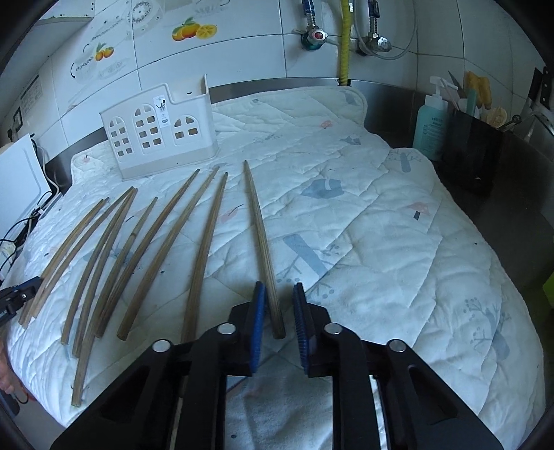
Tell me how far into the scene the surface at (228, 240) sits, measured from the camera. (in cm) Estimated at 16.8 cm.
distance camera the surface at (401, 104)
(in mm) The camera is 365 mm from the surface at (401, 104).
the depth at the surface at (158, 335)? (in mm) Somewhere near 109 mm.
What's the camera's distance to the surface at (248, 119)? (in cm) Somewhere near 38.9 cm.
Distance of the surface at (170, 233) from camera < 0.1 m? no
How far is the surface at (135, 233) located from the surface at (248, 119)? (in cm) approx 32.3 cm
